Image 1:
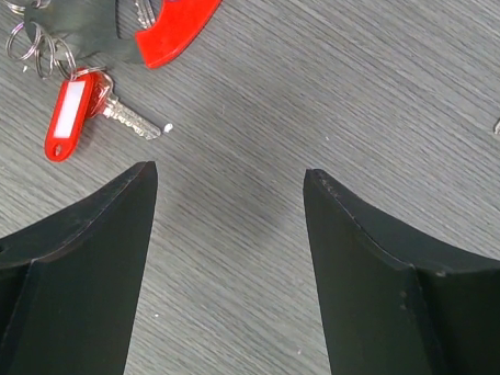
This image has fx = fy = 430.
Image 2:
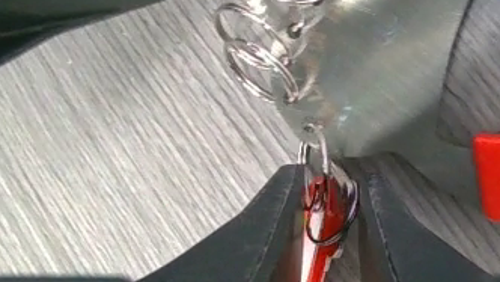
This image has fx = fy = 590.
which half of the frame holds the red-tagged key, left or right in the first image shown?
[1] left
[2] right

1

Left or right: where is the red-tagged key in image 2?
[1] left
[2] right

2

